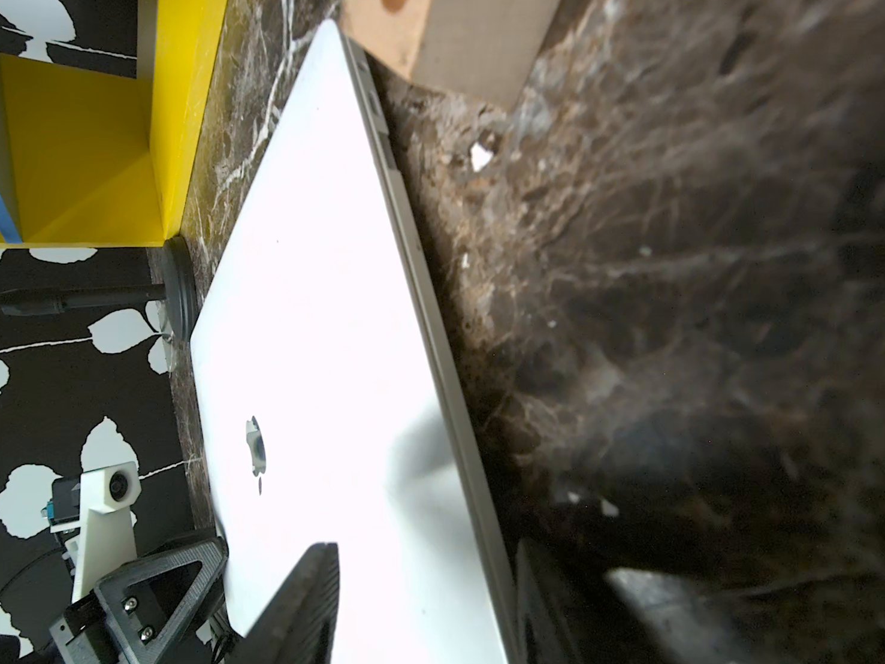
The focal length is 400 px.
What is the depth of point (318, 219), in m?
0.148
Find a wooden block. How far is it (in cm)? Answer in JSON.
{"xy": [450, 19], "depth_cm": 6.8}
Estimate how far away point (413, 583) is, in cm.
12.5
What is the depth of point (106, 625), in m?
0.253
